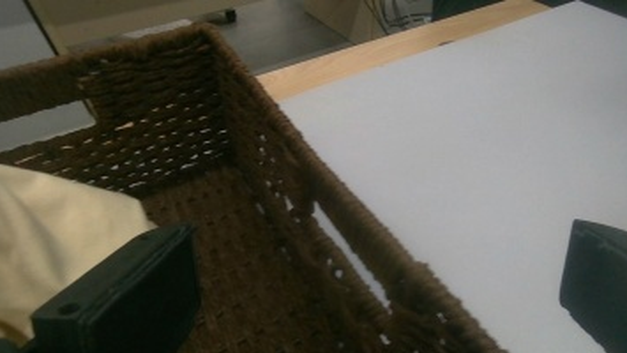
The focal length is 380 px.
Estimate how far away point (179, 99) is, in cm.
28.3
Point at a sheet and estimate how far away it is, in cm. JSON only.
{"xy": [511, 133], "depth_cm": 38.0}
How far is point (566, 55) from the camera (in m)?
0.50
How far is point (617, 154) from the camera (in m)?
0.36
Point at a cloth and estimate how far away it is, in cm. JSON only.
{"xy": [36, 239], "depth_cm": 17.0}
